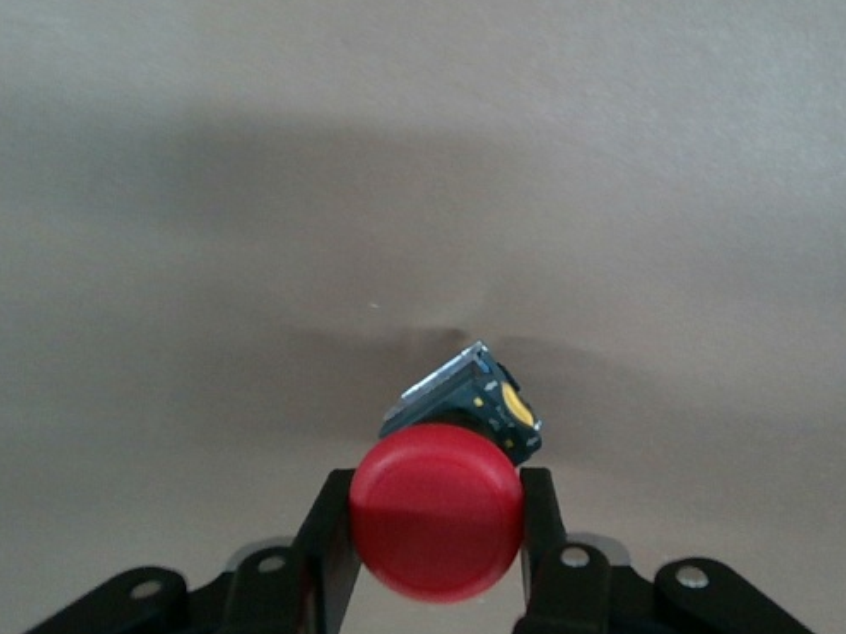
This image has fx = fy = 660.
Question: Jaw opening for the red button at (436,496)?
Answer: 1.4 inches.

Question: For this image, determine the depth of the red button at (436,496).
Answer: 5.4 inches.

